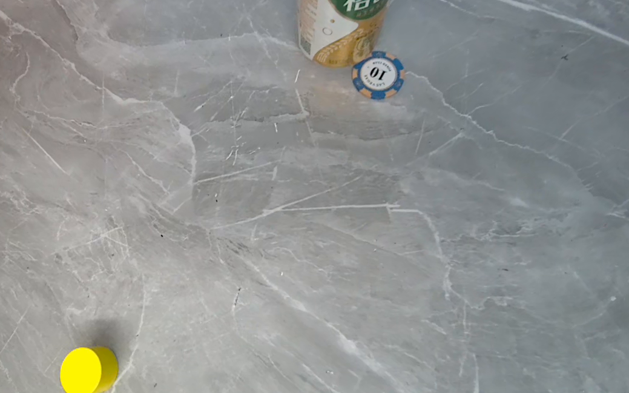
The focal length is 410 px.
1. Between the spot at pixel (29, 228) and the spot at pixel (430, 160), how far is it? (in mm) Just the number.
325
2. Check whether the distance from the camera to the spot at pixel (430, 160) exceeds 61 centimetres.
no
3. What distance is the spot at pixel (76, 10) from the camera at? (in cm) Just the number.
35.9
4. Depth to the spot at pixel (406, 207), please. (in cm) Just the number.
32.6
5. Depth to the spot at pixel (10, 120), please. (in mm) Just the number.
320
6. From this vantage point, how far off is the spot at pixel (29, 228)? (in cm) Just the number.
29.4
